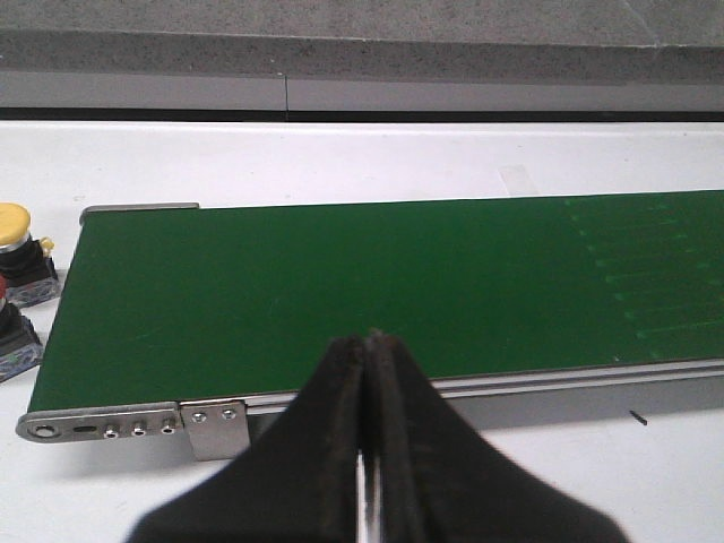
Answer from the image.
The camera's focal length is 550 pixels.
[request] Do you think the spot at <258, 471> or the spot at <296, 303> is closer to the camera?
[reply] That's the spot at <258, 471>.
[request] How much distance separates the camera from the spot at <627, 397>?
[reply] Depth: 39.7 centimeters.
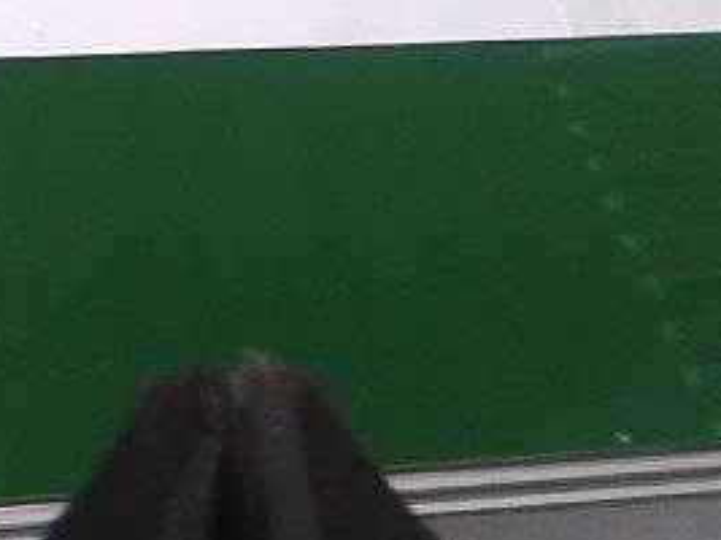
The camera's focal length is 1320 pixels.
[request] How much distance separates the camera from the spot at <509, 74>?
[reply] Depth: 41.6 centimeters.
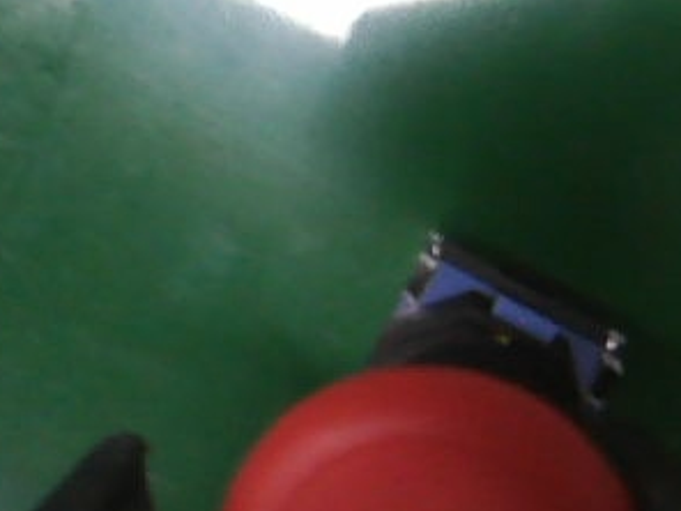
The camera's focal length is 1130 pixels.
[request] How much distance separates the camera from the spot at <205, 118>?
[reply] Depth: 17.0 centimeters.
